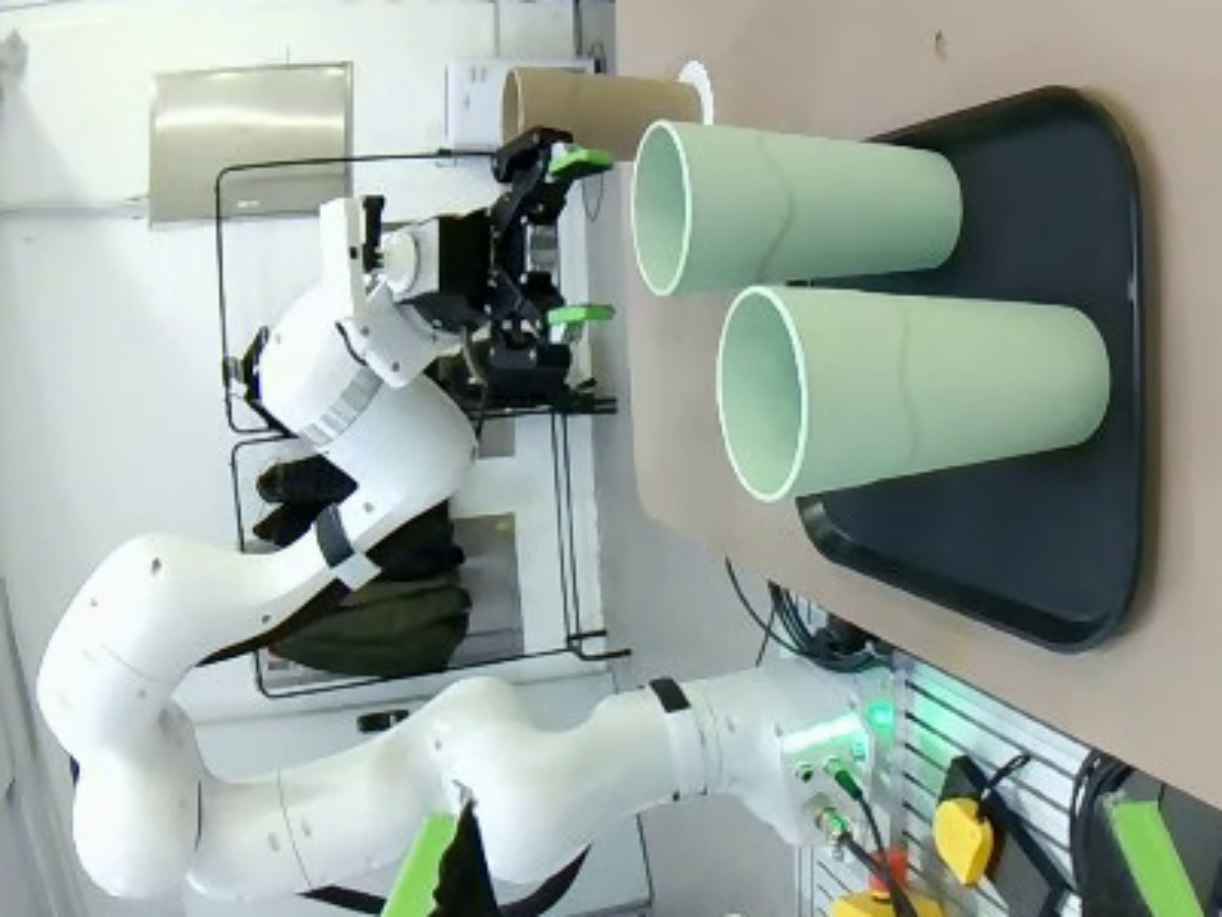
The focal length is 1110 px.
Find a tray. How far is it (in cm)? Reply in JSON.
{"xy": [1022, 543], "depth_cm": 55.3}
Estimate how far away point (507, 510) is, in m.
4.030
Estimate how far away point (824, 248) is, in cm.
53.9
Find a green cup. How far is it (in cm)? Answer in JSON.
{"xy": [839, 385], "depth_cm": 40.8}
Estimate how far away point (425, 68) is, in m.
3.836
